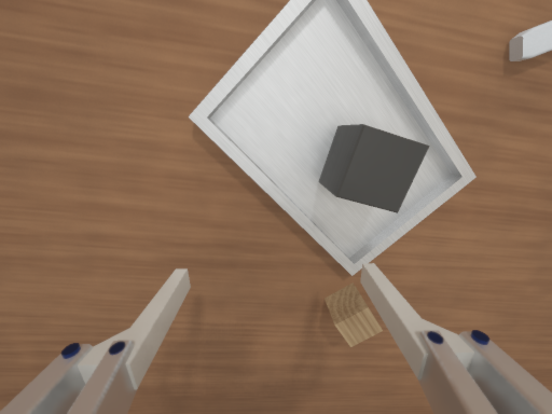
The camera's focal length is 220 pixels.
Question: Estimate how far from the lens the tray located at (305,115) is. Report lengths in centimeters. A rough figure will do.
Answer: ~15cm

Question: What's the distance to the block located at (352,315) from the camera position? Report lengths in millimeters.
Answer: ~178mm

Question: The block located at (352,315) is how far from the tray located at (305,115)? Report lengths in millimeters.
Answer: ~156mm

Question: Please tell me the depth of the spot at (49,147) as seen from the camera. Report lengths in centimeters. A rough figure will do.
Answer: ~15cm

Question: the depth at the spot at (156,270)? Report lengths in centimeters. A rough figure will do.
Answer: ~18cm

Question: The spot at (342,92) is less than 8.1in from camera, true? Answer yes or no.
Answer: Yes

